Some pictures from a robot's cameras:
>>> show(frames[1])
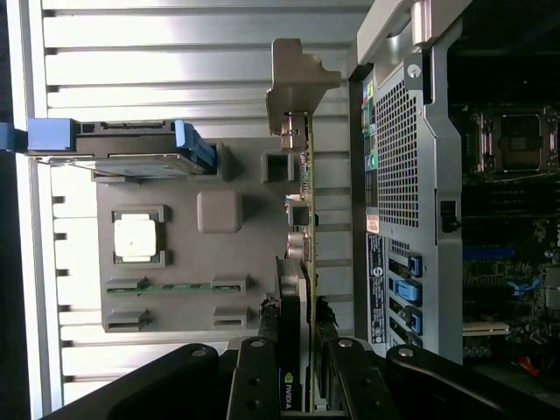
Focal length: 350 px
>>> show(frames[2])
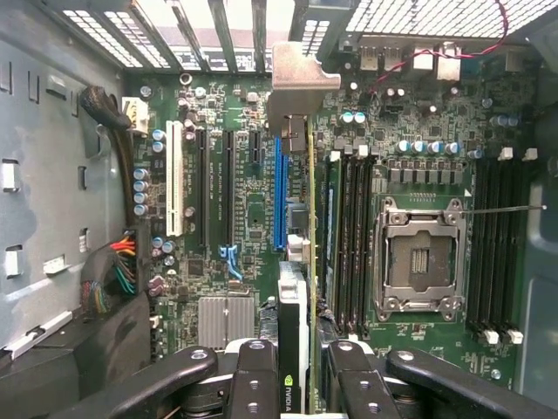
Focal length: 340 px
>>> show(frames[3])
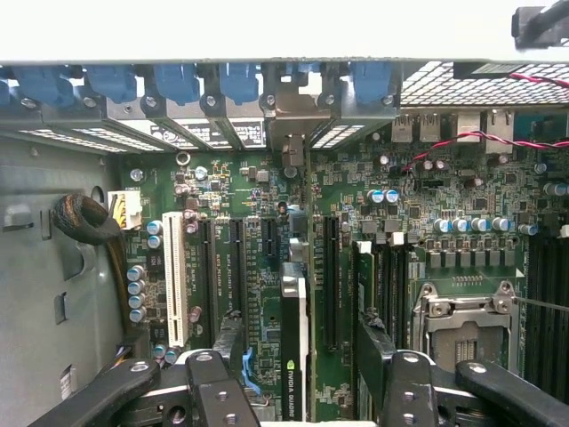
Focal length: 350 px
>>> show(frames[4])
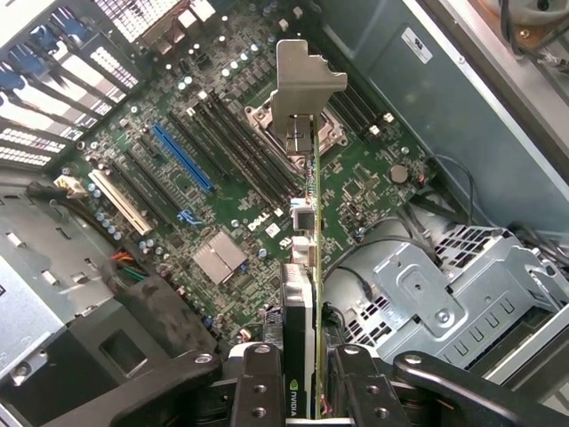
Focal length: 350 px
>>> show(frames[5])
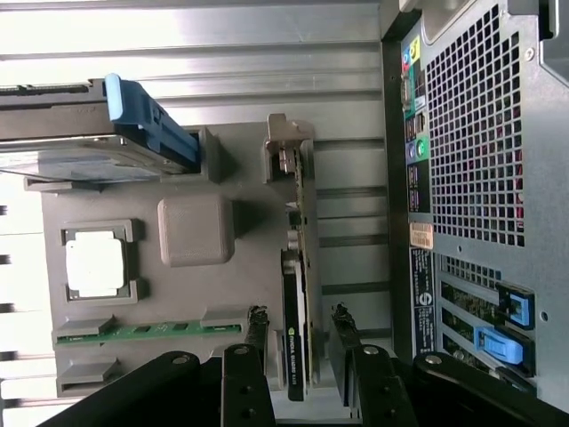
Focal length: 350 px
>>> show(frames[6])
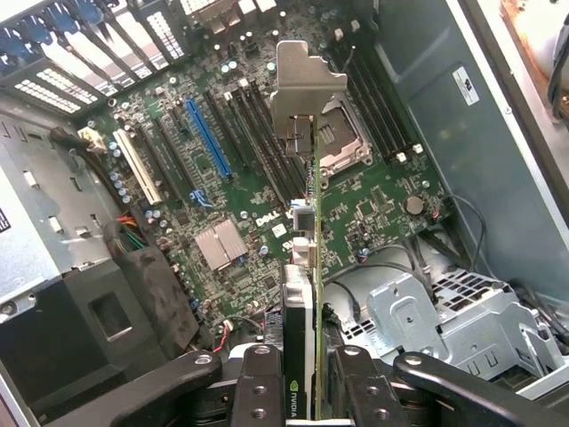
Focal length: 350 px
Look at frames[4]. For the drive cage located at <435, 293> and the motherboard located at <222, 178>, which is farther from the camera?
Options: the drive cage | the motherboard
the motherboard

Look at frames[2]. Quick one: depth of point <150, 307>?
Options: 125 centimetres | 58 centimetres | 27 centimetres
27 centimetres

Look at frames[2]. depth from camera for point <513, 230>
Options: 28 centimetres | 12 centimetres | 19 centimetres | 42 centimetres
28 centimetres

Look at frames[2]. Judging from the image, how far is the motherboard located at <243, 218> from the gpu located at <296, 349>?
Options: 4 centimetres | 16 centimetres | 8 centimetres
16 centimetres

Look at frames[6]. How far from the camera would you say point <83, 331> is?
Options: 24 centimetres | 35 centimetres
24 centimetres

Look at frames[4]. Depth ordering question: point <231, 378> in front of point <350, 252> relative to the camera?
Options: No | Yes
Yes

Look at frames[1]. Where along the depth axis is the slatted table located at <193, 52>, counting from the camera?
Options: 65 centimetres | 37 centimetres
37 centimetres

